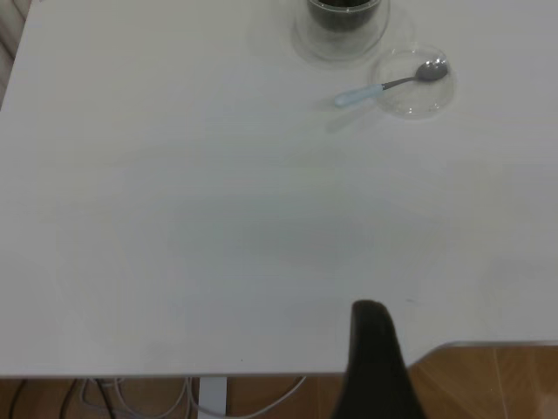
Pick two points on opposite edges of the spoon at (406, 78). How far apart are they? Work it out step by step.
Real size ~ 12.8 cm
Endpoints: (334, 101), (447, 66)
Size in the image = sqrt((447 - 334)**2 + (101 - 66)**2) = 118 px
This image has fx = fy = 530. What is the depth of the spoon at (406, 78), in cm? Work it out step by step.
Distance = focal length * real size / size in the image = 530 * 12.8 / 118 = 57.5 cm
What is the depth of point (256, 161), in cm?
54.4
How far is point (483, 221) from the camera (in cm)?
50.6
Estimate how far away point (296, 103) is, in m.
0.57
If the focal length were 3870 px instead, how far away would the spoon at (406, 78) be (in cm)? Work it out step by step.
Distance = focal length * real size / size in the image = 3870 * 12.8 / 118 = 419.8 cm
